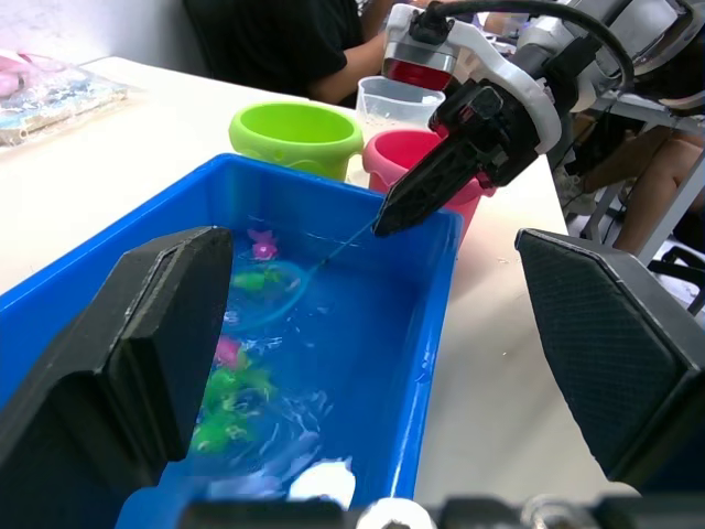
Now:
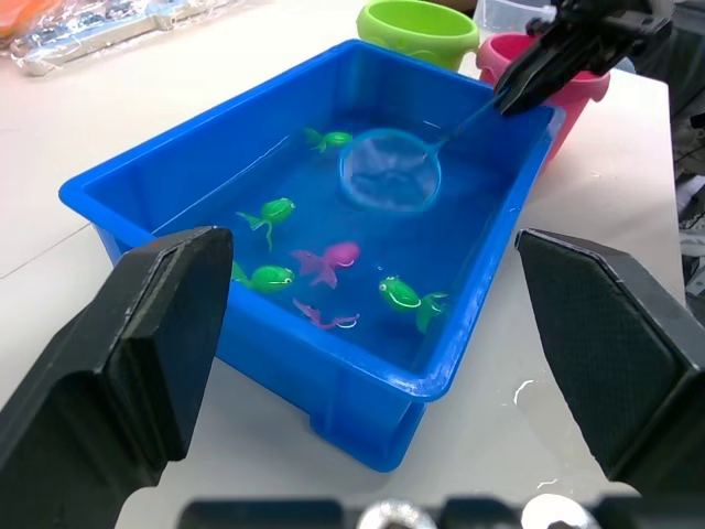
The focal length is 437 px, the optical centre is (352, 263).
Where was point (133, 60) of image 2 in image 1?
out of view
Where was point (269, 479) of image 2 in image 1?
out of view
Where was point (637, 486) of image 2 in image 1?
on the gripper
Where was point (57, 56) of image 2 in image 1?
out of view
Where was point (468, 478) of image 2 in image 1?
out of view
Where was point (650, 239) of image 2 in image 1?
hidden
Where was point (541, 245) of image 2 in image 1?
on the gripper
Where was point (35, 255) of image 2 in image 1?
out of view
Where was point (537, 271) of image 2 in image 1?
on the gripper
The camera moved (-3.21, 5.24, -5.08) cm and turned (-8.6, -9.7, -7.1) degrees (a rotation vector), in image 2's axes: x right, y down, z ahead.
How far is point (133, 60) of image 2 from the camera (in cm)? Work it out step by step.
Same point in image 1: out of view, so can't triangulate
Estimated depth: about 50.5 cm
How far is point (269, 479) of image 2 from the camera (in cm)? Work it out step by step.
Same point in image 1: out of view, so can't triangulate
Estimated depth: about 19.0 cm
